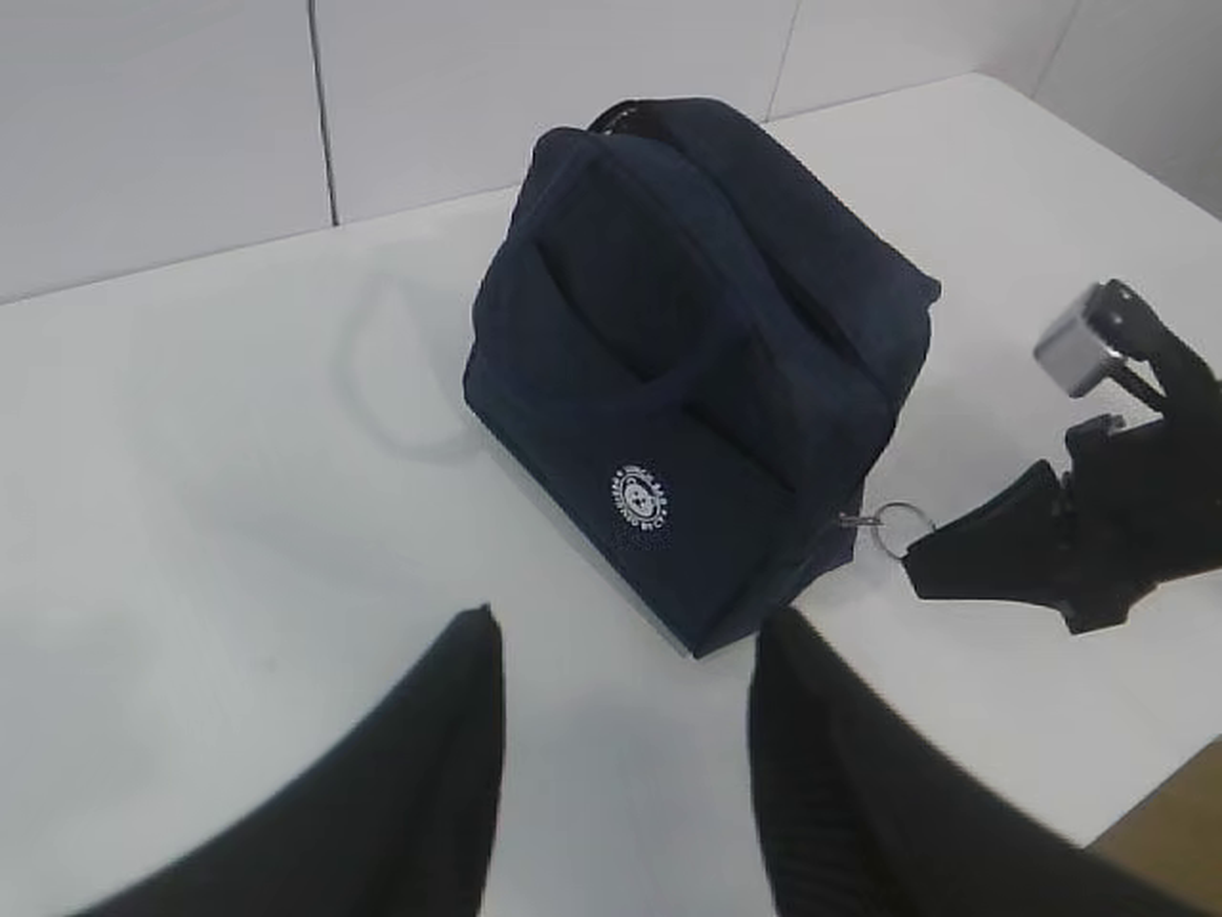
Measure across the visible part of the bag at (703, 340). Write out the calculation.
Actual size: about 20.1 cm
Opposite edges: (559, 505), (830, 196)
Apparent size = sqrt((830 - 559)^2 + (505 - 196)^2) = 411 px
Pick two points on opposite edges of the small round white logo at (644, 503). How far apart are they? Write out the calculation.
Actual size: about 3.2 cm
Opposite edges: (617, 470), (662, 525)
Apparent size = sqrt((662 - 617)^2 + (525 - 470)^2) = 71 px
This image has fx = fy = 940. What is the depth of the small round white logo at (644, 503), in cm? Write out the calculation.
Depth = focal length * actual size / apparent size = 940 * 3.2 / 71 = 42.4 cm
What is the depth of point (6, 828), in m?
0.38
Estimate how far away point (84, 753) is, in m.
0.40
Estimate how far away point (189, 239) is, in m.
0.58
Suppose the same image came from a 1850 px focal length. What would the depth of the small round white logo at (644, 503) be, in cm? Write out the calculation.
Depth = focal length * actual size / apparent size = 1850 * 3.2 / 71 = 83.4 cm
